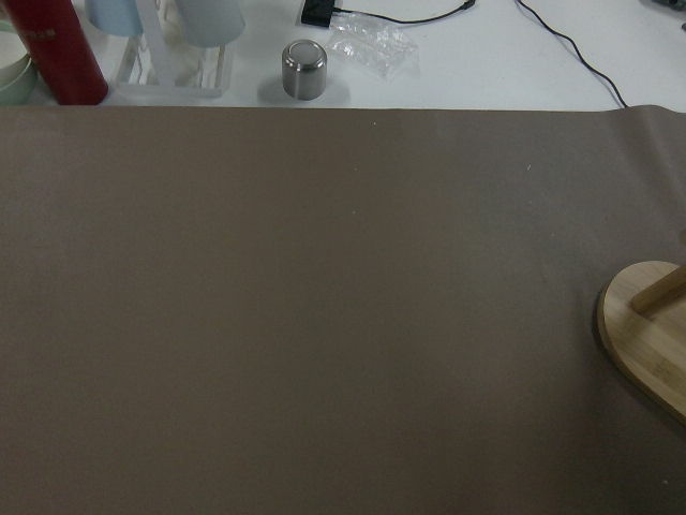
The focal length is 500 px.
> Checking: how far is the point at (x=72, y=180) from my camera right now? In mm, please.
444 mm
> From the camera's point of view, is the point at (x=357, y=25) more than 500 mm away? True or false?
true
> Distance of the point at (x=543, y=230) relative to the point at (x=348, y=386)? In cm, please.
23.7 cm
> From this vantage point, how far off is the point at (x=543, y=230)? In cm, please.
46.7 cm
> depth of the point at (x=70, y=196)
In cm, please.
43.7 cm
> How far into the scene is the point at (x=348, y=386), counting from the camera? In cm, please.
38.6 cm
